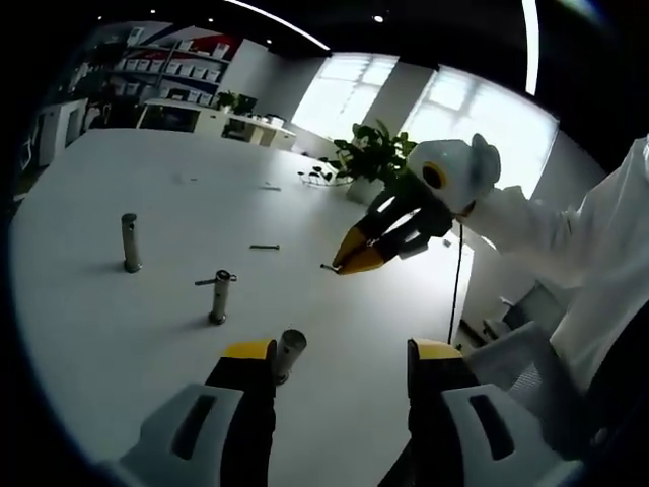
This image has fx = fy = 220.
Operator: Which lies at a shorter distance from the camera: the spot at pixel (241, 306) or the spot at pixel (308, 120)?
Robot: The spot at pixel (241, 306) is in front.
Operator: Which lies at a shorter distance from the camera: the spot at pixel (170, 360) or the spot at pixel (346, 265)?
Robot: The spot at pixel (170, 360) is in front.
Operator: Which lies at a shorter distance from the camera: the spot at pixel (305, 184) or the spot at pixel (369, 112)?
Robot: The spot at pixel (305, 184) is in front.
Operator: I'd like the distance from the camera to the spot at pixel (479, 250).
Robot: Approximately 200.7 centimetres.
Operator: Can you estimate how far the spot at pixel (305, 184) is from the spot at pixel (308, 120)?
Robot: My estimate is 350.4 centimetres.
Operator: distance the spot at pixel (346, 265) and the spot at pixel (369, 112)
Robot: The distance is about 312.5 centimetres.
